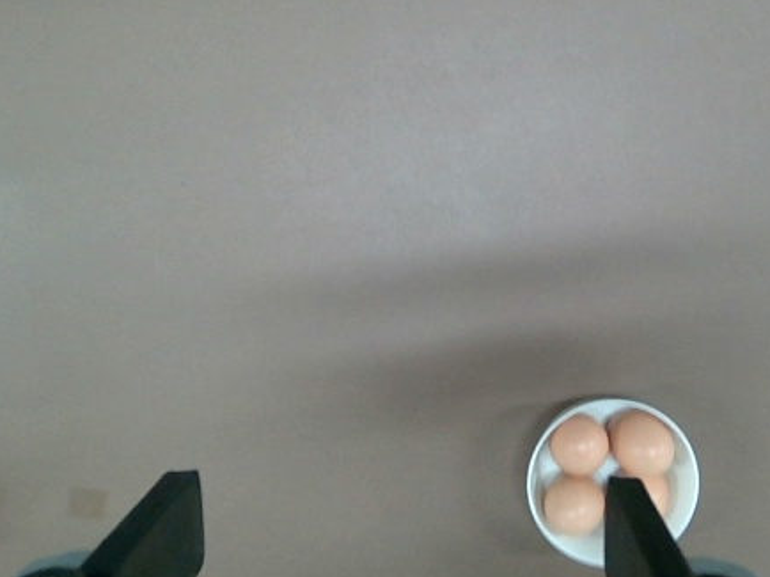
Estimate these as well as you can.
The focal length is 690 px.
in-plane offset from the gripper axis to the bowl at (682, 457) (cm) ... 17.7 to the right, 13.3 down
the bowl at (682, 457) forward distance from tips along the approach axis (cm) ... 31.2
